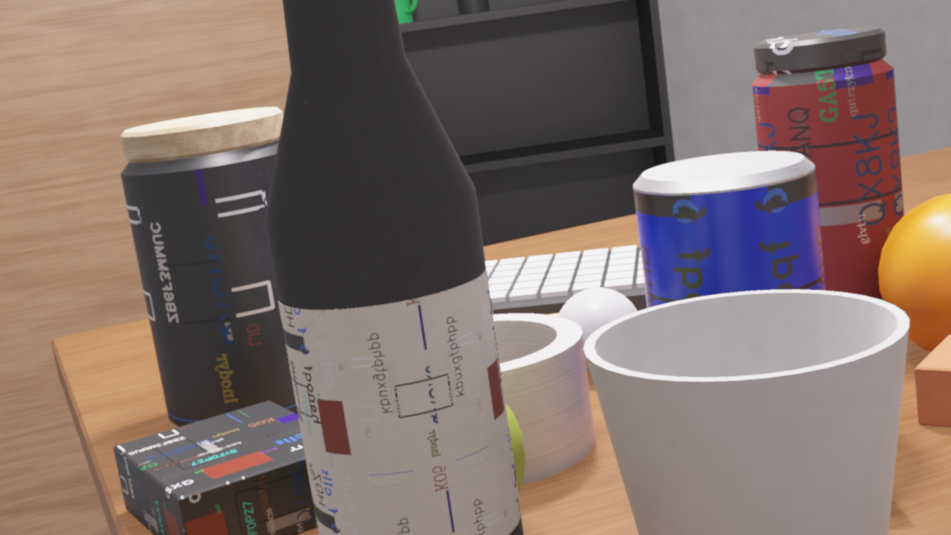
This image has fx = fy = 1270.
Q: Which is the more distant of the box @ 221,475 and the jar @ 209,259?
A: The jar.
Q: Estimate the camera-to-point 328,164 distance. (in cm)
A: Around 33.4cm.
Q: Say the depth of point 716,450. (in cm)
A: Around 33.3cm.
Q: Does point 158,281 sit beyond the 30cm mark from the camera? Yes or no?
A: Yes.
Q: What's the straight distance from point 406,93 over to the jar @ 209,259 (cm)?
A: Around 28.3cm.
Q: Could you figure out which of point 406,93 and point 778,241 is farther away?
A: Point 778,241.
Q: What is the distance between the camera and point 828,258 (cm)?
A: Around 61.2cm.
